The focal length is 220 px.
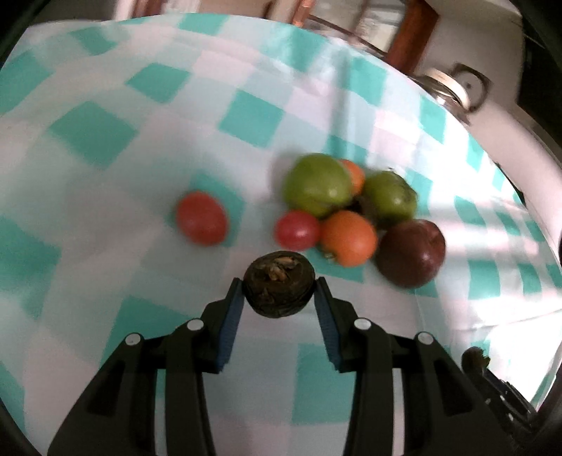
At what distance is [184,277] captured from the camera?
12.9 cm

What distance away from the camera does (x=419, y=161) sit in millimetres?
227

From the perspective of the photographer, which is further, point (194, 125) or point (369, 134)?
point (369, 134)

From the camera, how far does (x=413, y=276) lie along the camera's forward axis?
158 millimetres

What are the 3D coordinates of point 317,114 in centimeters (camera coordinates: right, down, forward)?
(4.2, -13.0, 21.5)

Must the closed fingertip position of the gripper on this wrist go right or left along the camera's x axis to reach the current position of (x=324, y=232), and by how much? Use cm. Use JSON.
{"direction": "right", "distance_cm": 3.3}

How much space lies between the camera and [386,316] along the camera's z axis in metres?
0.155

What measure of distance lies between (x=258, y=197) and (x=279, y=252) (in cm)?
8.5

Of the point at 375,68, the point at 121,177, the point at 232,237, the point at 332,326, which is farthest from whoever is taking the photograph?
the point at 375,68

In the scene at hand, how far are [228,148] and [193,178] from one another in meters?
0.055

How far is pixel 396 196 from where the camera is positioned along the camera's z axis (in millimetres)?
182

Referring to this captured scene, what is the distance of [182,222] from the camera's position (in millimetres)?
133

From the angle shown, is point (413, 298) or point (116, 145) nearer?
point (116, 145)

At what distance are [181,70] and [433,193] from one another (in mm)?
348

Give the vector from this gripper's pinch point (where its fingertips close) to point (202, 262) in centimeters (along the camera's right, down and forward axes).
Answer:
(-5.3, -1.3, 1.0)

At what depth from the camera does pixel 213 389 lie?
0.090 m

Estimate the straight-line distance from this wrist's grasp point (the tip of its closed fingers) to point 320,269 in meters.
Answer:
0.050

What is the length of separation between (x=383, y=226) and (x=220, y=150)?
6.68 inches

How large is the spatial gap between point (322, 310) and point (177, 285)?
3.50 inches

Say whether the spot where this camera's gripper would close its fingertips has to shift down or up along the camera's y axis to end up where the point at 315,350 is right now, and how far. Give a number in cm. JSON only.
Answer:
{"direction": "down", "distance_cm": 4.2}

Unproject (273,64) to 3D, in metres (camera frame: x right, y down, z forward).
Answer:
(-0.008, -0.182, 0.185)

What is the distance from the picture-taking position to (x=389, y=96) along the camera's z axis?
0.199 meters

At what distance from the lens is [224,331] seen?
0.258ft

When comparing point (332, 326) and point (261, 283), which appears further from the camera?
point (261, 283)

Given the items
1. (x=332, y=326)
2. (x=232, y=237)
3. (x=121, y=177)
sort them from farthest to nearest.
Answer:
(x=232, y=237) → (x=121, y=177) → (x=332, y=326)

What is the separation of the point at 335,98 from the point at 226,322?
238 millimetres

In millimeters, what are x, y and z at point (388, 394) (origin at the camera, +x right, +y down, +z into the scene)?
(31, 47, 43)
